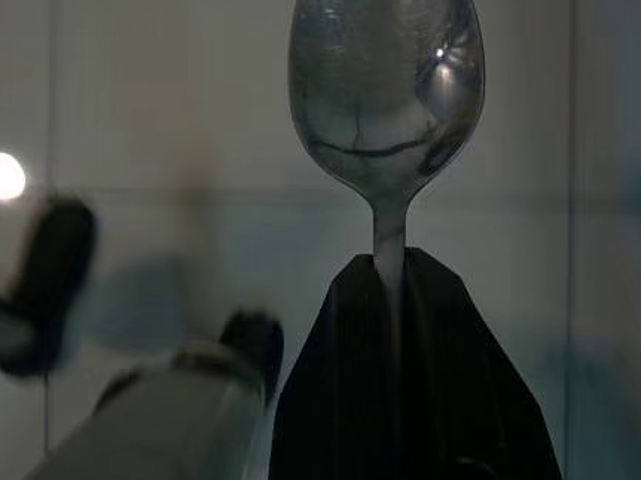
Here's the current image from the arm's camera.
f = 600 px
Looking through the camera, the point at x=381, y=33 is about 113 mm away.
The actual distance between the point at x=475, y=28 and the point at x=381, y=33 is close to 19 mm.
Seen from the camera, the point at x=69, y=23 lies at a depth of 650 mm.
Measured from the camera, the farther of the point at x=336, y=287 and the point at x=63, y=97 is the point at x=63, y=97.
From where the picture was taken, the point at x=302, y=46 is about 112 mm away.
Taking depth into account, the point at x=336, y=287 and the point at x=362, y=69 are 43 mm apart.
The depth at the point at x=362, y=69 is 115 mm.
The point at x=302, y=46 and the point at x=63, y=97 are 613 mm apart.
